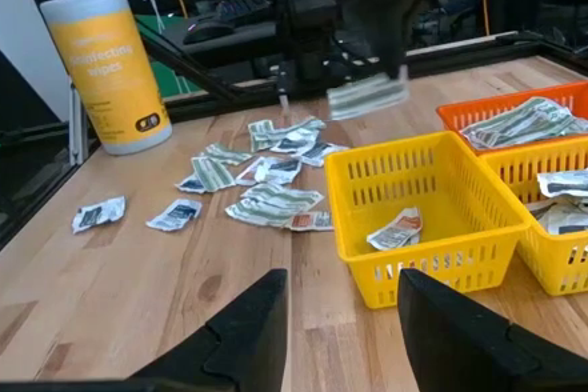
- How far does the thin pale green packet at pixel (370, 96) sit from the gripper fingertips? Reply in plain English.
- 358 mm from the fingertips.
